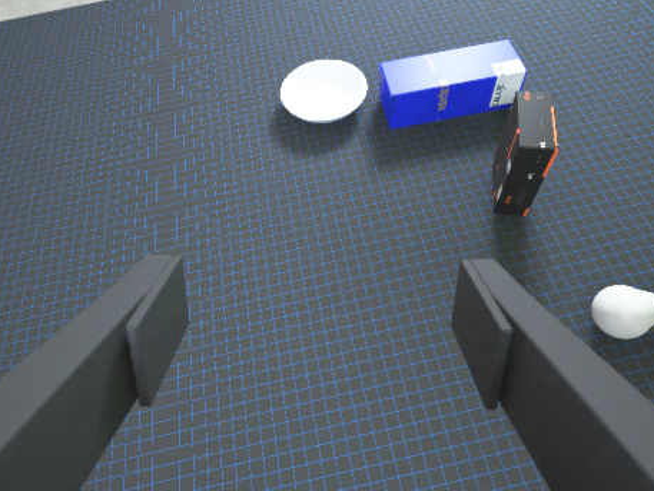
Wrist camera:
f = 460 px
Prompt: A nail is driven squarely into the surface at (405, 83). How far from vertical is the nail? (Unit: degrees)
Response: 0 deg

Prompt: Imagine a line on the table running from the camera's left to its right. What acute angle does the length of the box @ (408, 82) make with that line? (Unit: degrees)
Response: 9 deg

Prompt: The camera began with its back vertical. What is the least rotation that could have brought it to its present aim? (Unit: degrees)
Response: 61 deg

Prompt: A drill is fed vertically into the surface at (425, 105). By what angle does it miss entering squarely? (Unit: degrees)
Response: 90 deg

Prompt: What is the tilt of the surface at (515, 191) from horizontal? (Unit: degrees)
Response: 90 deg

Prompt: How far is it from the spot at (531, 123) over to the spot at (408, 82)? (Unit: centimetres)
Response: 11.7 cm

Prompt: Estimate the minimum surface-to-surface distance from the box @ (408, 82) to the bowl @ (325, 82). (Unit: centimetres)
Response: 1.2 cm

